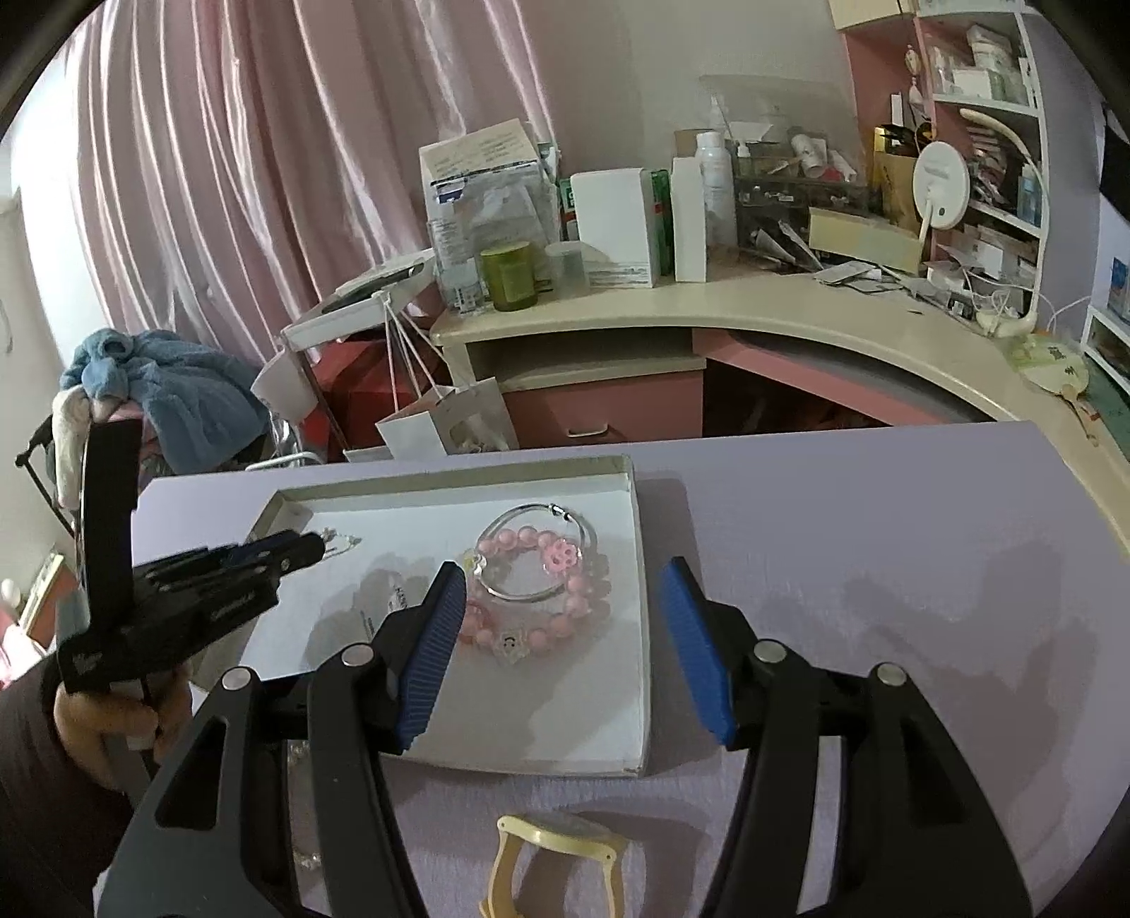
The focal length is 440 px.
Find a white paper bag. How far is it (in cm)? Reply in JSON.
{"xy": [445, 422], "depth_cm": 60.1}
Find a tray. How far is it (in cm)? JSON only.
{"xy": [574, 709], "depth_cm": 18.0}
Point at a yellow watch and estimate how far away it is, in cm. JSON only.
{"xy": [563, 833], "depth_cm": 10.8}
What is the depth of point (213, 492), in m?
0.395
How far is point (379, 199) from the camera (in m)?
0.747
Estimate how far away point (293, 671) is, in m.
0.210
